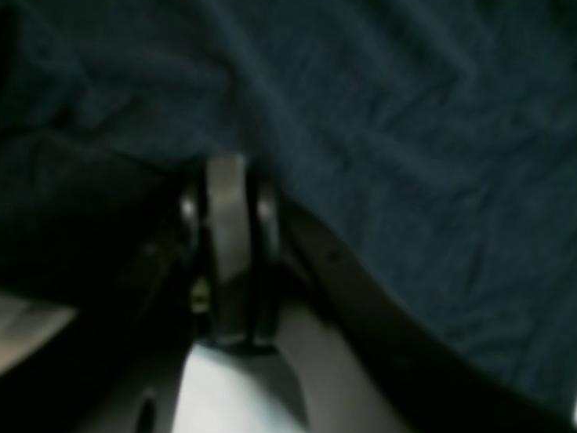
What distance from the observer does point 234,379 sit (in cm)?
14.6

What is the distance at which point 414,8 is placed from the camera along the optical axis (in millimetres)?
162

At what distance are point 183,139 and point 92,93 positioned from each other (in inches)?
1.28

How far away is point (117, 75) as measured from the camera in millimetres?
136

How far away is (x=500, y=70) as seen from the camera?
0.17 metres

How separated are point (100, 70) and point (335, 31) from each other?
0.271ft

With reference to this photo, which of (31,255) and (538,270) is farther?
(538,270)

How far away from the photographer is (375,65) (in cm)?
15.9

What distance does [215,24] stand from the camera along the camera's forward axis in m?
0.15

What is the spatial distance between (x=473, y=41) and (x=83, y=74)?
0.14 m

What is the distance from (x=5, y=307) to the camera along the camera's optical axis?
127 millimetres

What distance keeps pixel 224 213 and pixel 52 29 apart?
3.61 inches

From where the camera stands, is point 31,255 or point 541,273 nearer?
point 31,255

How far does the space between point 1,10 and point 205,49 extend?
6.3 centimetres

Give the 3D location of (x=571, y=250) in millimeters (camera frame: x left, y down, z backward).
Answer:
(-106, 13, -174)

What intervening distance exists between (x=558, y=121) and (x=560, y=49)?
0.03m

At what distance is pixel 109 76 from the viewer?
0.443ft

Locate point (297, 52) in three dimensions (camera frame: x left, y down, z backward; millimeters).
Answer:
(-3, -58, -154)

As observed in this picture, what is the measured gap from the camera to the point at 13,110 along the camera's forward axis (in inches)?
4.92

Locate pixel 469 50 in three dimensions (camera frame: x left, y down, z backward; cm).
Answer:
(-6.6, -6.2, -16.8)
